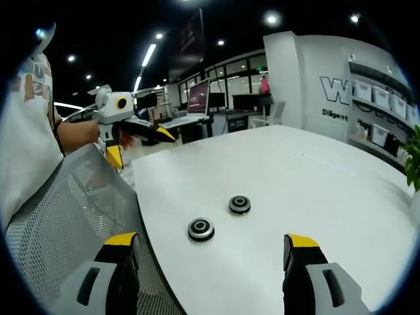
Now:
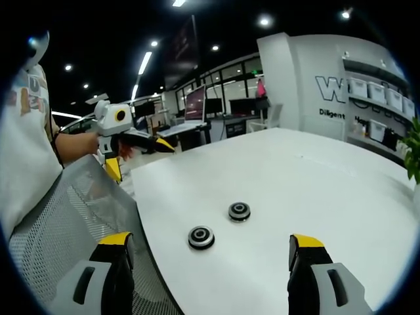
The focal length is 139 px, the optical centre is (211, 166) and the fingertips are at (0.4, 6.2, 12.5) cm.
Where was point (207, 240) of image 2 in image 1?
[207, 232]
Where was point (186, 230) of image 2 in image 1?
[185, 221]
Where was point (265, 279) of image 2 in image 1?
[263, 274]
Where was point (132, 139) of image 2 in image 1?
[133, 127]
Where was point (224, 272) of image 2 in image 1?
[223, 265]
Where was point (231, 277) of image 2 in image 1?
[230, 271]
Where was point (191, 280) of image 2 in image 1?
[190, 273]
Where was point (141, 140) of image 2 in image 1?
[142, 129]
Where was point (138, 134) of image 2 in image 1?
[139, 123]
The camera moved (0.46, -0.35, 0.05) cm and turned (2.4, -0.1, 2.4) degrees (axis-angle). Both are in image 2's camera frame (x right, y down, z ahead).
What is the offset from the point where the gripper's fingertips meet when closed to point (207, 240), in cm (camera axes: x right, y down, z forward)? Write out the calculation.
Same point in image 1: (207, 232)
Lens distortion: small
With the camera's turn undone = (207, 232) rotated by (-2.4, 0.1, -2.4) degrees = (210, 239)
Disparity in x = 210 - 207 = 3 px, too small to triangulate
Depth by eye ≈ 19.7 cm
Right of the camera ≈ -0.6 cm
Down from the camera ≈ 11.7 cm
Offset = (right, down, depth) - fingertips = (-0.6, 11.7, 19.7) - (0.4, 6.2, 12.5) = (-1.0, 5.5, 7.2) cm
Between the fingers? no
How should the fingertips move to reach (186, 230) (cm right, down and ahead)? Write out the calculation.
Same point in image 1: (185, 221)
Lens distortion: small
With the camera's turn undone = (185, 221) rotated by (-2.4, 0.1, -2.4) degrees = (187, 229)
Disparity in x = 187 - 186 = 1 px, too small to triangulate
Depth by eye ≈ 24.2 cm
Right of the camera ≈ -4.9 cm
Down from the camera ≈ 12.0 cm
Offset = (right, down, depth) - fingertips = (-4.9, 12.0, 24.2) - (0.4, 6.2, 12.5) = (-5.3, 5.8, 11.7) cm
Between the fingers? no
